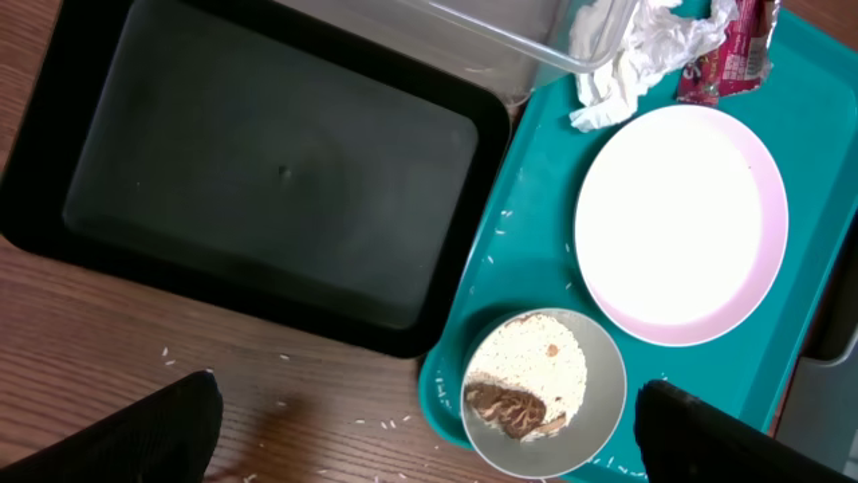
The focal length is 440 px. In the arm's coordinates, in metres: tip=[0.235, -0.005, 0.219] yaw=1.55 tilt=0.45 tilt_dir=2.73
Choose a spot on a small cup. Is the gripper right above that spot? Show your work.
Small cup: pixel (543, 458)
Going straight down, the gripper lands at: (372, 275)
Gap right in the picture ≈ 0.121 m
Gap up in the picture ≈ -0.130 m
Picture right, in the arm's axes = (cos(yaw), sin(yaw)) = (cos(1.55), sin(1.55)) = (0.021, 1.000)
Picture up, in the arm's axes = (-sin(yaw), cos(yaw)) = (-1.000, 0.021)
Move = gap right × picture right + gap up × picture up = 0.121 × (0.021, 1.000) + (-0.130) × (-1.000, 0.021) = (0.133, 0.118) m
Target = tip + move = (0.235, -0.005) + (0.133, 0.118) = (0.368, 0.113) m
Distance to move = √(0.133² + 0.118²) = 0.178 m
Lined up (within 0.02 m)? 0.178 ≥ 0.02, so no
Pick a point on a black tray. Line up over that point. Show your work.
Black tray: pixel (251, 167)
Going straight down, the gripper lands at: (372, 275)
Gap right in the picture ≈ -0.083 m
Gap up in the picture ≈ 0.074 m
Picture right, in the arm's axes = (cos(yaw), sin(yaw)) = (cos(1.55), sin(1.55)) = (0.021, 1.000)
Picture up, in the arm's axes = (-sin(yaw), cos(yaw)) = (-1.000, 0.021)
Move = gap right × picture right + gap up × picture up = -0.083 × (0.021, 1.000) + 0.074 × (-1.000, 0.021) = (-0.076, -0.081) m
Target = tip + move = (0.235, -0.005) + (-0.076, -0.081) = (0.159, -0.086) m
Distance to move = √((-0.076)² + (-0.081)²) = 0.111 m
Lined up before moving (within 0.02 m)? 0.111 ≥ 0.02, so no
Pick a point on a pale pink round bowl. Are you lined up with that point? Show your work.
Pale pink round bowl: pixel (692, 333)
Going straight down, the gripper lands at: (372, 275)
Gap right in the picture ≈ 0.256 m
Gap up in the picture ≈ -0.048 m
Picture right, in the arm's axes = (cos(yaw), sin(yaw)) = (cos(1.55), sin(1.55)) = (0.021, 1.000)
Picture up, in the arm's axes = (-sin(yaw), cos(yaw)) = (-1.000, 0.021)
Move = gap right × picture right + gap up × picture up = 0.256 × (0.021, 1.000) + (-0.048) × (-1.000, 0.021) = (0.053, 0.255) m
Target = tip + move = (0.235, -0.005) + (0.053, 0.255) = (0.288, 0.250) m
Distance to move = √(0.053² + 0.255²) = 0.260 m
Lined up (within 0.02 m)? 0.260 ≥ 0.02, so no
